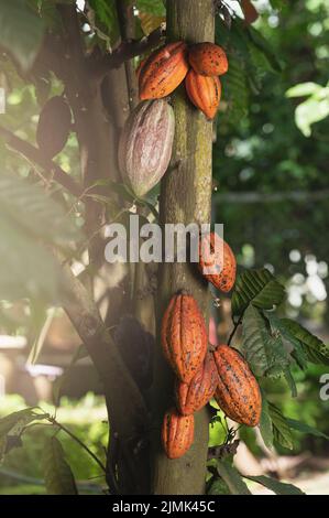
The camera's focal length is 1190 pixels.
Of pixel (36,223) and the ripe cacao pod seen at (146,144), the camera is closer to pixel (36,223).
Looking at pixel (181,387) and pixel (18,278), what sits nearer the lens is pixel (18,278).
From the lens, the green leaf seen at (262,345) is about 240 centimeters away.
